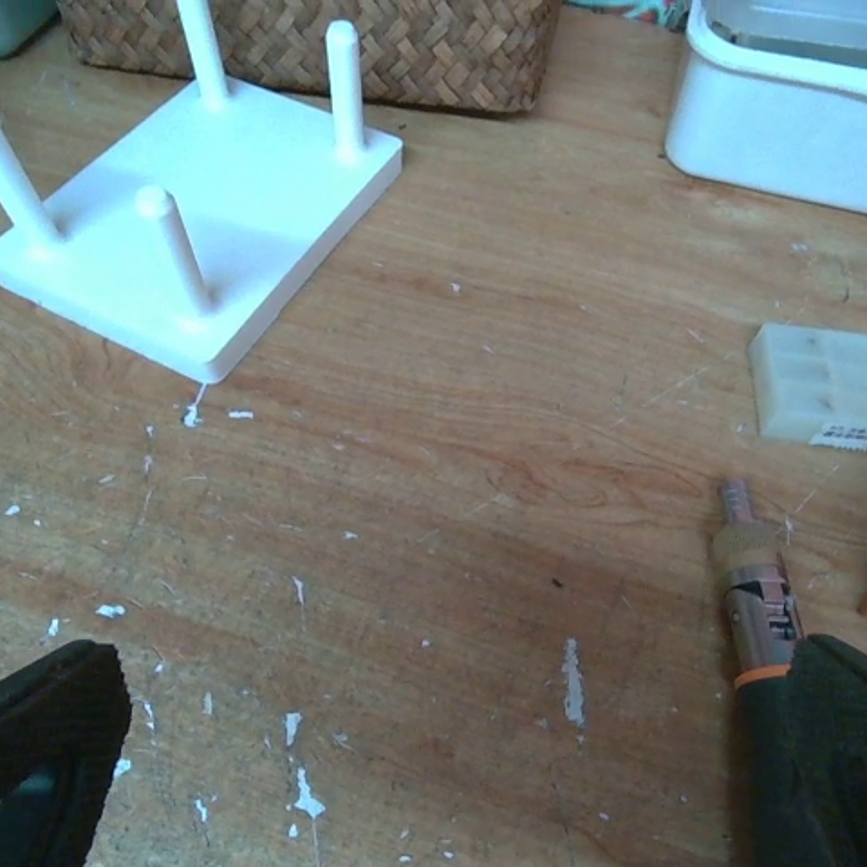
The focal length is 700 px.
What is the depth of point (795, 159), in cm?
33.8
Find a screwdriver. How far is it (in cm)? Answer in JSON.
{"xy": [761, 604], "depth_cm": 22.5}
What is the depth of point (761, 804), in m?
0.198
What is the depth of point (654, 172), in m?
0.368
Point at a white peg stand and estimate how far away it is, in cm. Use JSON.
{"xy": [174, 248], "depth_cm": 24.7}
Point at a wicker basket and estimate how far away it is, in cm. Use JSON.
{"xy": [472, 55], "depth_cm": 34.0}
